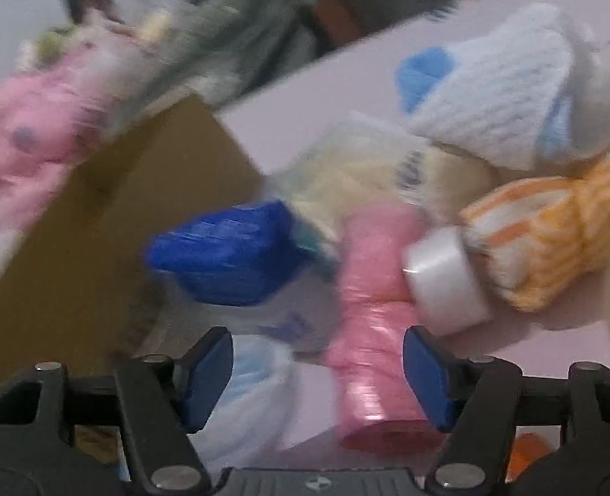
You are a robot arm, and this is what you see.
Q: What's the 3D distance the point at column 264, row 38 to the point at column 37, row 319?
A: Approx. 71.5 cm
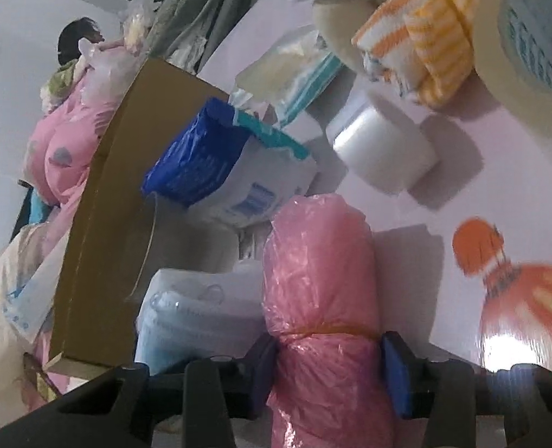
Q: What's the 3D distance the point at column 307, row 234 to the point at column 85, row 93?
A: Approx. 97.7 cm
